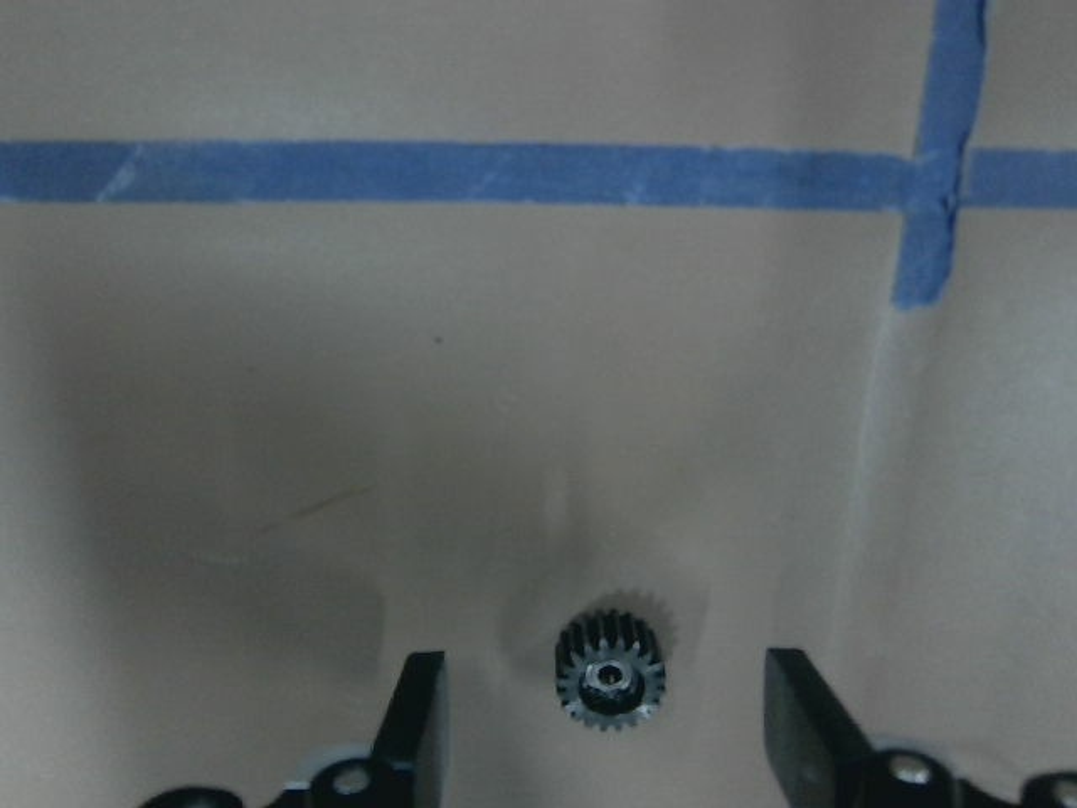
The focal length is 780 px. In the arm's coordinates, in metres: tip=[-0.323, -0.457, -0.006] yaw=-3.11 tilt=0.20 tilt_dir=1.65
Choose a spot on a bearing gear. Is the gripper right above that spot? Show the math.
Bearing gear: pixel (610, 675)
Spot straight below the gripper: (603, 686)
Error right in the picture ~ 0.001 m
Error up in the picture ~ 0.002 m
Picture right, in the arm's axes = (cos(yaw), sin(yaw)) = (cos(-3.11), sin(-3.11)) = (-1.000, -0.032)
Picture up, in the arm's axes = (-sin(yaw), cos(yaw)) = (0.032, -1.000)
Move = error right * picture right + error up * picture up = 0.001 * (-1.000, -0.032) + 0.002 * (0.032, -1.000) = (-0.001, -0.002) m
Target = tip + move = (-0.323, -0.457) + (-0.001, -0.002) = (-0.324, -0.459) m
Distance to move = sqrt((-0.001)**2 + (-0.002)**2) = 0.002 m
Lined up (within 0.02 m)? 0.002 < 0.02, so yes
